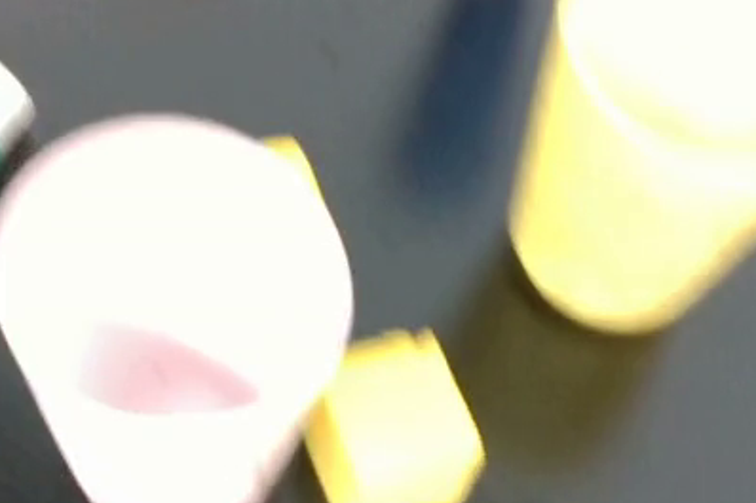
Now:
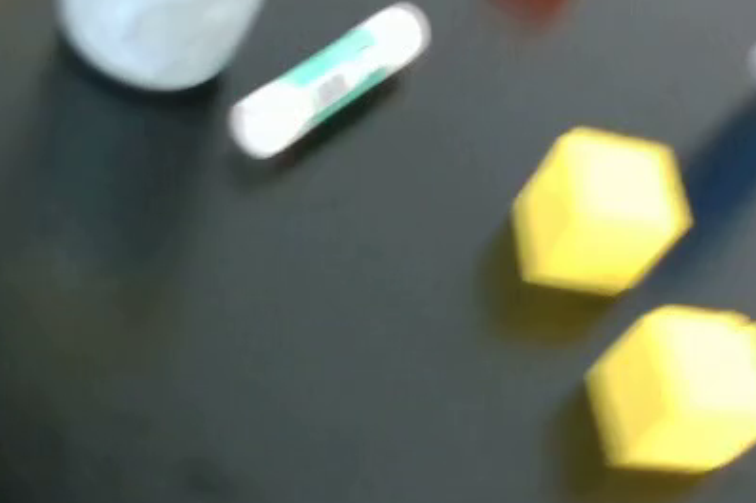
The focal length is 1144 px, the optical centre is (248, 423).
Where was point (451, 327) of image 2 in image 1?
hidden
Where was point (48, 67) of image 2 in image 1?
out of view
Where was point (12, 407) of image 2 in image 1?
out of view
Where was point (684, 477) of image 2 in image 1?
out of view
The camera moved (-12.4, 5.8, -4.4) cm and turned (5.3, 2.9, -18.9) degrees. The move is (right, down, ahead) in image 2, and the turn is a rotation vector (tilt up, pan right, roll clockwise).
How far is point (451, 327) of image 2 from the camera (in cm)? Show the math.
Same point in image 1: hidden, so can't triangulate
Depth: about 38.5 cm
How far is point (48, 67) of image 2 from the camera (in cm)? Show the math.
Same point in image 1: out of view, so can't triangulate
Depth: about 39.0 cm
